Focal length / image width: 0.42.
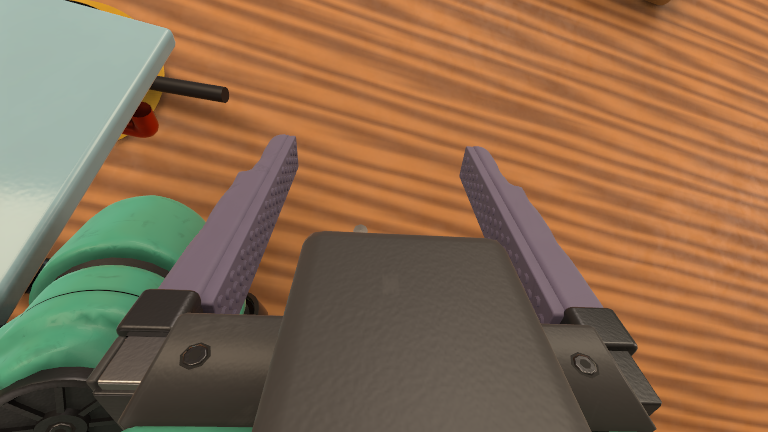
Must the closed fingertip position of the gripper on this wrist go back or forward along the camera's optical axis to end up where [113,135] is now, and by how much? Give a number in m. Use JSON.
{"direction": "forward", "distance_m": 0.081}

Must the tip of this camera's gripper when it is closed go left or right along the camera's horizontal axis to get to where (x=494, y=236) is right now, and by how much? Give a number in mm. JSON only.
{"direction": "right", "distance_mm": 41}

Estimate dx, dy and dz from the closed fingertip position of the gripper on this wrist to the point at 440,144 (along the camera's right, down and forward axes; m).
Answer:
(0.101, -0.097, 0.430)

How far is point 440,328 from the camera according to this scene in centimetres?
3.8

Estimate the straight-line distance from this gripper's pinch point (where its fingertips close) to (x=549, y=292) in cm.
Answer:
10.3

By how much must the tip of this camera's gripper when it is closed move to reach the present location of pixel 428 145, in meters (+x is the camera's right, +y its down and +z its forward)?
(0.080, -0.094, 0.425)

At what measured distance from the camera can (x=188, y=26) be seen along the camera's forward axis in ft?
1.746

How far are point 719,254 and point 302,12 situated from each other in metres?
0.939

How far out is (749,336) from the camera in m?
0.685

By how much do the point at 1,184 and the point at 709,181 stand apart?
1.048 m

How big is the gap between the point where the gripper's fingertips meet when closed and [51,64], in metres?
0.274

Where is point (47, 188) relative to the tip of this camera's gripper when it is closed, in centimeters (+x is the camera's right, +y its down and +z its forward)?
(-21.1, 1.2, 4.6)

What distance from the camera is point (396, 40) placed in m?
0.601

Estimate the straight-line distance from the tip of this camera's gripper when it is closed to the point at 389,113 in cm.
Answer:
44.3

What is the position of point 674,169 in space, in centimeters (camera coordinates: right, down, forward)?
(59.8, -9.6, 69.3)

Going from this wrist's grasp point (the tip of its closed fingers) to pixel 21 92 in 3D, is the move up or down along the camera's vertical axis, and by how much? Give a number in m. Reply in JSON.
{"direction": "up", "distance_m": 0.057}

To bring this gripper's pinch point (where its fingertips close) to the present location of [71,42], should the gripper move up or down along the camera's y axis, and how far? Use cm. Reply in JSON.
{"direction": "up", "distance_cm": 10.7}

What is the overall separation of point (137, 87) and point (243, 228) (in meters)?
0.246

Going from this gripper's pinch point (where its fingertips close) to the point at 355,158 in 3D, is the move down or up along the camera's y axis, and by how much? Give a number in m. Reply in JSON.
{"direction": "up", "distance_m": 0.067}

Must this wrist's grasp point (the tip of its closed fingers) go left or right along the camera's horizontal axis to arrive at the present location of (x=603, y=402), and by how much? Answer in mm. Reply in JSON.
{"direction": "right", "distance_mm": 37}
